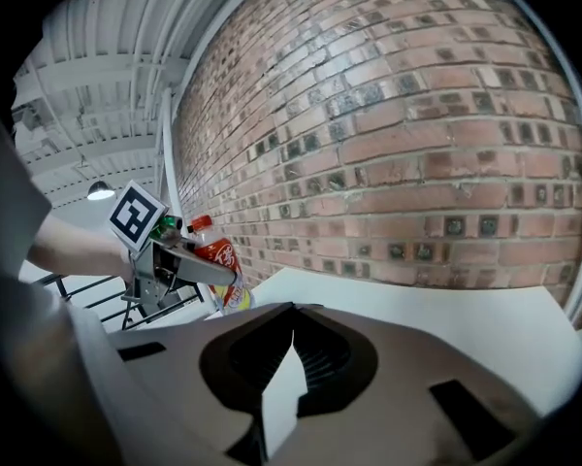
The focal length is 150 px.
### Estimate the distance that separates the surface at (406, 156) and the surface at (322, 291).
Roughly 38.5 centimeters.

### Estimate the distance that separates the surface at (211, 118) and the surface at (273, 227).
Roughly 75.2 centimeters.

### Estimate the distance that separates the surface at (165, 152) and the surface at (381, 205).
Roughly 171.7 centimeters.

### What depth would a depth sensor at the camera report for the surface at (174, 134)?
Roughly 131.1 centimeters.

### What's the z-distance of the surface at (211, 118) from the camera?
Roughly 65.5 centimeters.

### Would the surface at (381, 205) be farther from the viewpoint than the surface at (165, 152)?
No.

